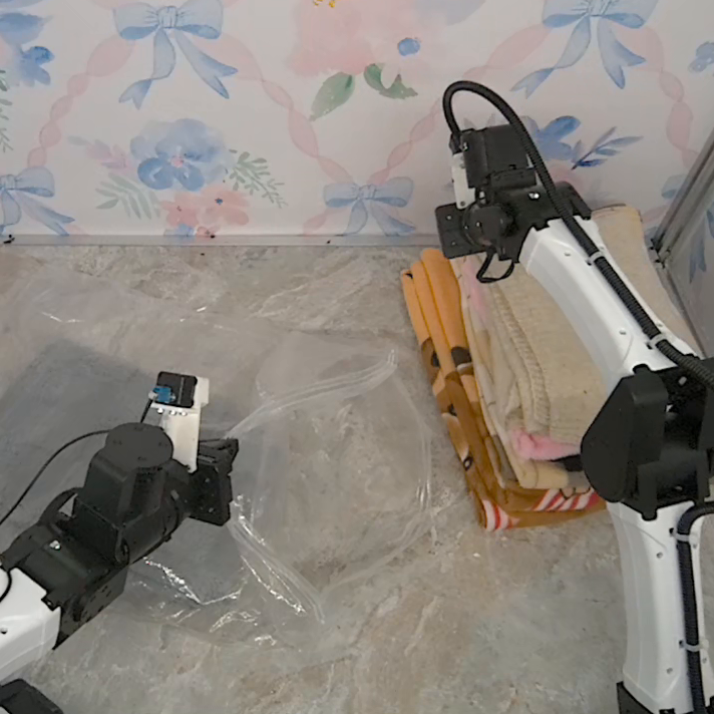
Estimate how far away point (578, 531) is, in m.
0.93
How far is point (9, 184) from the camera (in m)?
1.19
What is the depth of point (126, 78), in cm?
104.9
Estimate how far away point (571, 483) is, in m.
0.87
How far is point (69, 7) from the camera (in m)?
0.97
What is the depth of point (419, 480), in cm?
94.4
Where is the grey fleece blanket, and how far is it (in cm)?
(38, 401), 98.9 cm
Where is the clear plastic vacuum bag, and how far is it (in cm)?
(336, 452), 99.5 cm
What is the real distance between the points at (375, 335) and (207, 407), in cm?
45.4
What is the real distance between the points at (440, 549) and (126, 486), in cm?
47.6
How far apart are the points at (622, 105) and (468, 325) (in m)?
0.39
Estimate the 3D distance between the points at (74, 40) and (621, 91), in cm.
76.5
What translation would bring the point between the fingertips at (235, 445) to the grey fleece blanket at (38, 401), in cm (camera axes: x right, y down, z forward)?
-26.7, -2.8, 17.7
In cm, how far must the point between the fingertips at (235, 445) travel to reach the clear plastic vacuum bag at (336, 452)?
22.6
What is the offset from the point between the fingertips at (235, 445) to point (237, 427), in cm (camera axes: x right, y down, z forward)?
0.3, -2.2, -1.7
